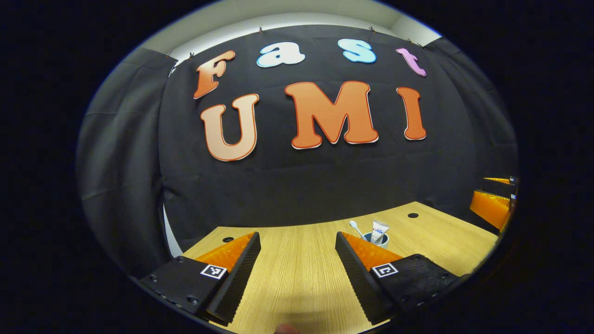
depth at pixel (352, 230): 482 mm.
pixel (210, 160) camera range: 507 mm.
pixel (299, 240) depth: 481 mm.
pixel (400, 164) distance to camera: 487 mm.
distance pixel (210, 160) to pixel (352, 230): 619 mm.
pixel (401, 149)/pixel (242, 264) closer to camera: Pixel (242, 264).
